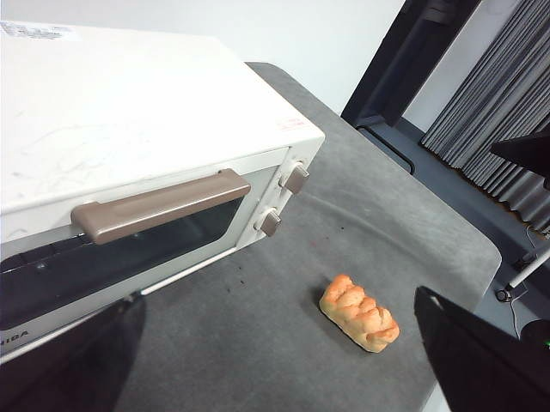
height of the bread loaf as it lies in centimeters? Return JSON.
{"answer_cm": 5.0}
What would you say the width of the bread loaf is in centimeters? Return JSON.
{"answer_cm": 5.6}
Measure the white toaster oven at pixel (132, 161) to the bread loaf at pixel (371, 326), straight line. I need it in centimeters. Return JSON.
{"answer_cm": 34.8}
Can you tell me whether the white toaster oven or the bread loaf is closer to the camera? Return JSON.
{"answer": "white toaster oven"}
